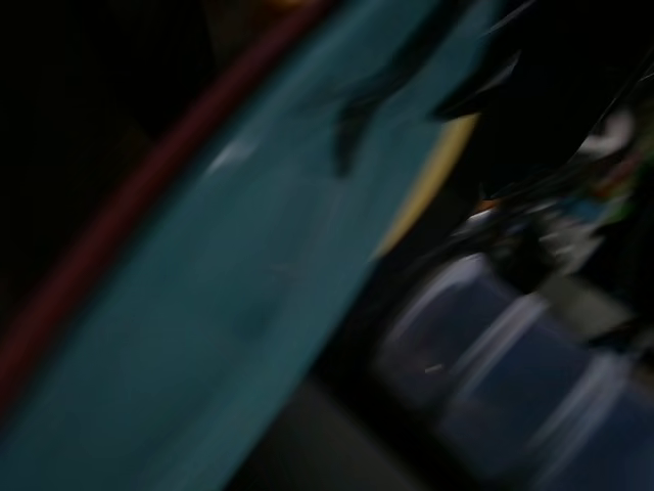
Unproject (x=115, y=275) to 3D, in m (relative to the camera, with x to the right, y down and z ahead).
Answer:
(-0.035, 0.006, 0.069)

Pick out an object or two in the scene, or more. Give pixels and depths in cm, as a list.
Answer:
- teal plate (235, 266): 8.5 cm

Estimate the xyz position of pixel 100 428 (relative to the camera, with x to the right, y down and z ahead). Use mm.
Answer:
(-41, 34, 76)

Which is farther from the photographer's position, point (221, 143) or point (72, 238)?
point (72, 238)

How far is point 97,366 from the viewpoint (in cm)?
7.2

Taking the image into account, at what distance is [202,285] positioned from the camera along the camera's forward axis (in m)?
0.081

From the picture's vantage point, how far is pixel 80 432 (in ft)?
0.245

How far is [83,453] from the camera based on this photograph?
76 mm

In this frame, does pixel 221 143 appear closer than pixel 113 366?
Yes

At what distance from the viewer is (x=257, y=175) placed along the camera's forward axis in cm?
8.1

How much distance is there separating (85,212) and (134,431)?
44mm

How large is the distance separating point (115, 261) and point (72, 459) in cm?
3.8

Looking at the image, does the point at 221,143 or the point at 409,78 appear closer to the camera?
the point at 221,143

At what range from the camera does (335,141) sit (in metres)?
0.094

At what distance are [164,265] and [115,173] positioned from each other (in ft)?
0.085

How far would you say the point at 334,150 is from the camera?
0.096 meters

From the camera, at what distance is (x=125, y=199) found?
0.222ft

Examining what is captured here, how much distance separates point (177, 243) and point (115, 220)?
1.0 centimetres
